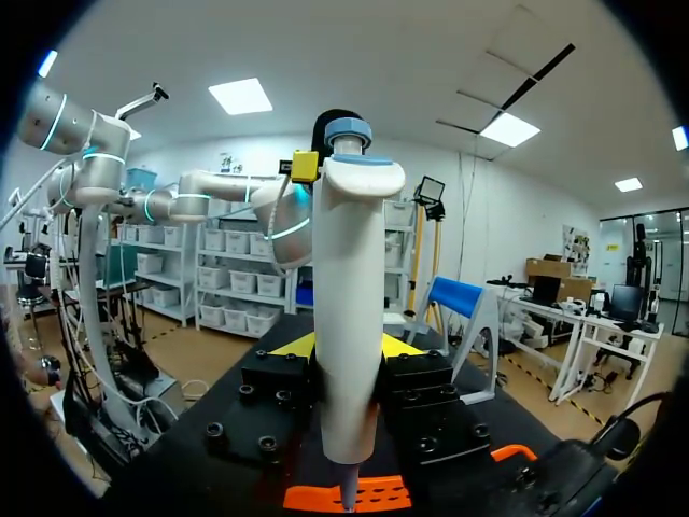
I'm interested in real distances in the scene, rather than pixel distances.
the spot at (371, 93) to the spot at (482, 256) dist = 2.47 m
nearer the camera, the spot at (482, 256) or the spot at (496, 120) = the spot at (496, 120)
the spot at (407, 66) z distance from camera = 1.37 m
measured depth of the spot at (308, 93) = 1.87 m
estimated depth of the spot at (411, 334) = 0.66 m
